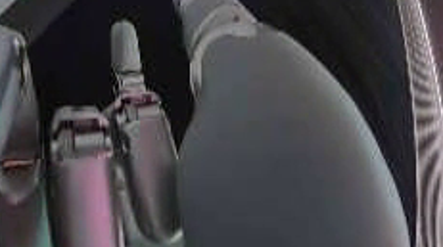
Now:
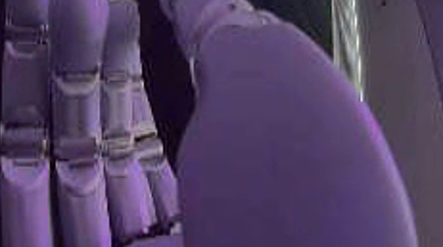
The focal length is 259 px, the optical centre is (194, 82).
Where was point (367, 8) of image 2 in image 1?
[438, 35]
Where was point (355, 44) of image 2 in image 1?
[432, 75]
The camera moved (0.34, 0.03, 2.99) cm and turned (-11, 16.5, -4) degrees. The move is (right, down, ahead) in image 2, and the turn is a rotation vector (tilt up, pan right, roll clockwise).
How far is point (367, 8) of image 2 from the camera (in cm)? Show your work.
Match in image 1: (438, 35)
Lens distortion: too large to triangulate
Depth ≈ 214.5 cm
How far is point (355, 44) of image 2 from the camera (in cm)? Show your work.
Match in image 1: (432, 75)
Lens distortion: too large to triangulate
Depth ≈ 210.2 cm
